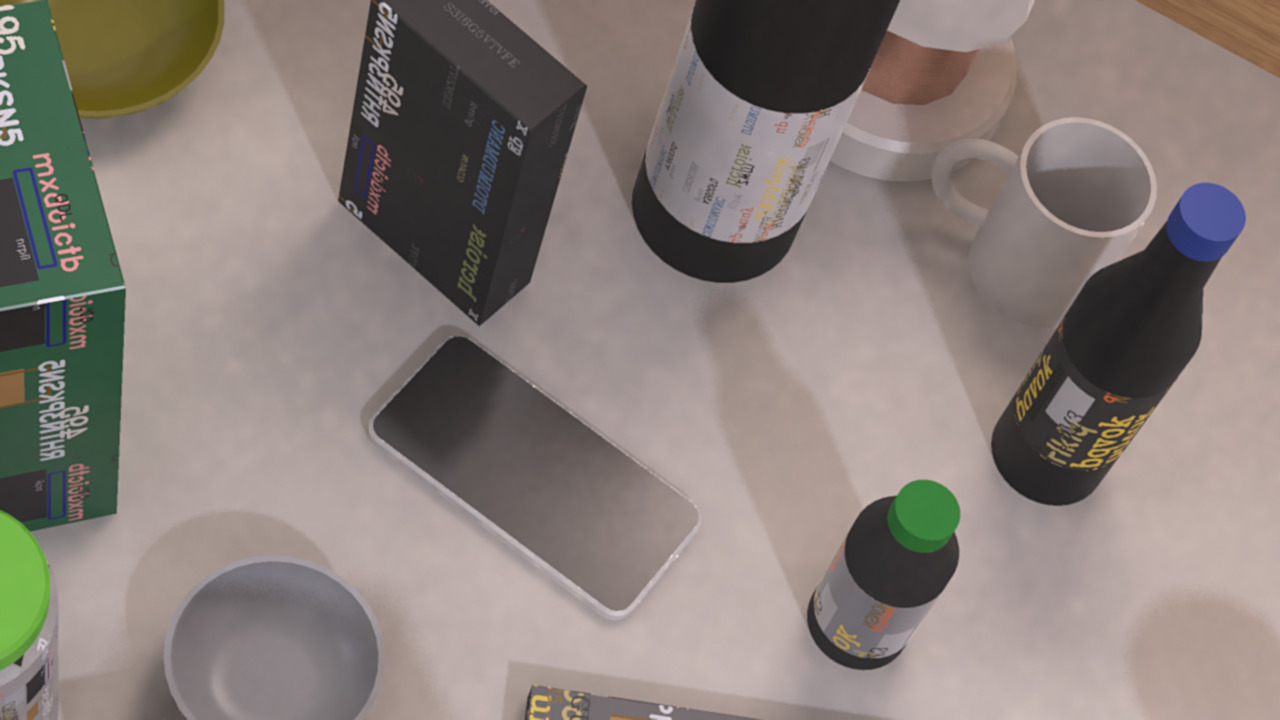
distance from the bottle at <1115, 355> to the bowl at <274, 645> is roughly 0.41 m
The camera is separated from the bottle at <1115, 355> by 1.25 m.
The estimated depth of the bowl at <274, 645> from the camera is 1.25 m.
